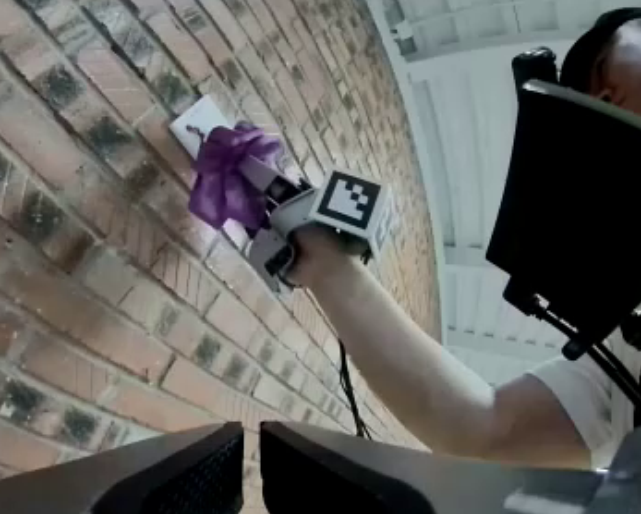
What's the range from the camera to point <390, 252>? Answer in a sentence.
Answer: Its depth is about 108.0 cm.
Which sits closer to the camera, point <146, 48> or point <36, 93>, in this frame? Answer in a sentence.
Answer: I'd say point <36, 93>.
What's the camera's distance to point <464, 215>? Tell me briefly.
Answer: Estimated at 204.3 cm.
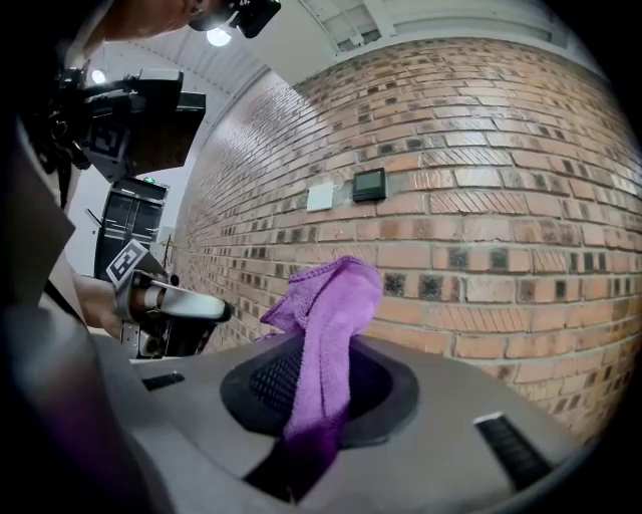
What's the range from the camera to point <390, 258>? Answer in a sentence.
Answer: Its depth is about 32.6 cm.
Which sits closer to the camera, point <435, 276> or point <342, 296>, in this frame? Answer in a sentence.
Answer: I'd say point <342, 296>.
What's the camera's distance to point <224, 169>? Tell me briefly.
Answer: Estimated at 117.5 cm.
